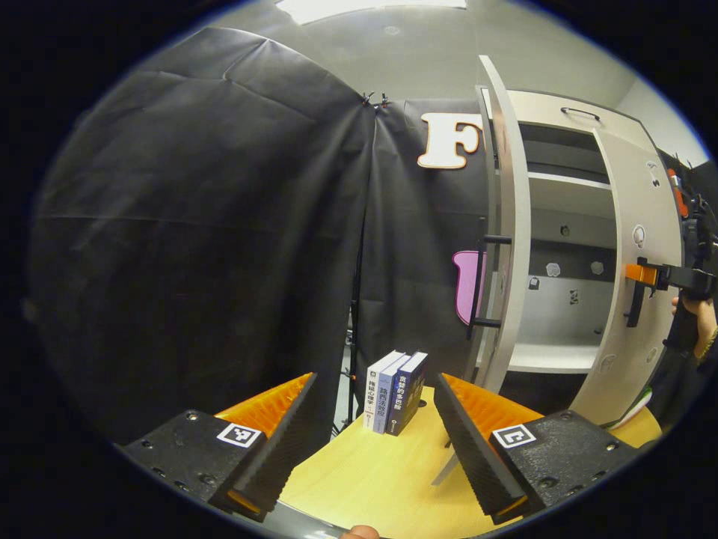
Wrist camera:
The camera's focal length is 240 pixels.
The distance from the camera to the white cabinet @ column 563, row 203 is 44.3 centimetres.
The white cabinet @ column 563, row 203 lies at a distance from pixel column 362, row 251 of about 66.2 centimetres.
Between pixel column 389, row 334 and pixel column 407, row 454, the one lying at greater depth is pixel column 389, row 334.
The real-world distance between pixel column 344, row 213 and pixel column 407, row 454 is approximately 86.0 centimetres.
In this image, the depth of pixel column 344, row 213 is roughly 72.2 centimetres.
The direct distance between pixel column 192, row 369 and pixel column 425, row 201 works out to 85.0 centimetres.
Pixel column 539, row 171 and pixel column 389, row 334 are 83.7 centimetres apart.
